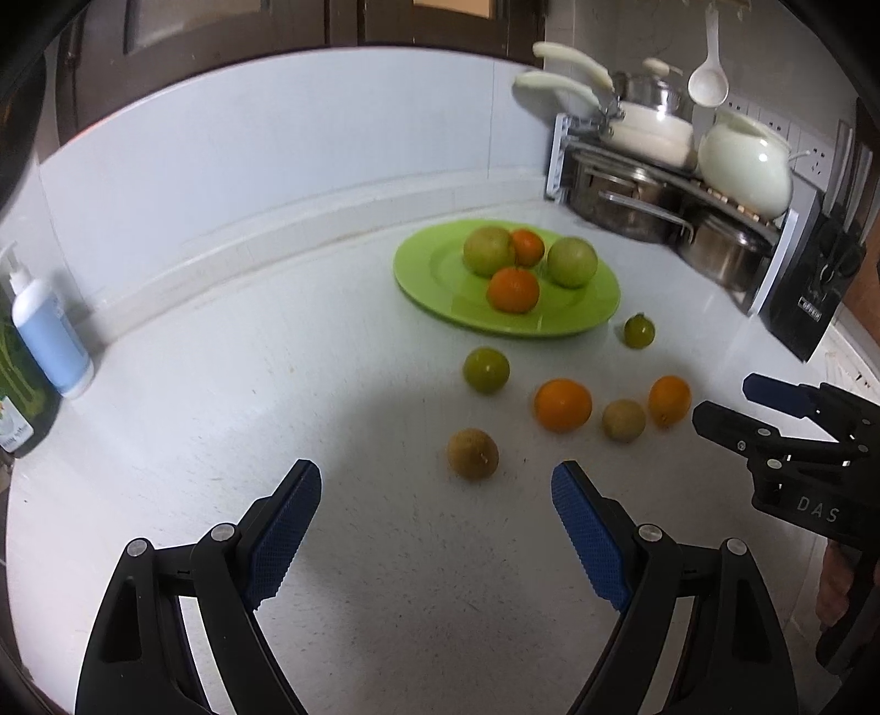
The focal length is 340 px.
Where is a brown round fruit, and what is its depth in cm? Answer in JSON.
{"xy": [472, 452], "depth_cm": 16.5}
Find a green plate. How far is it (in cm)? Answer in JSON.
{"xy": [432, 274], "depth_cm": 30.8}
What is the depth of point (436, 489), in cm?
17.4
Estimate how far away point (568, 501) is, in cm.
9.7
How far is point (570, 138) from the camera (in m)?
0.426
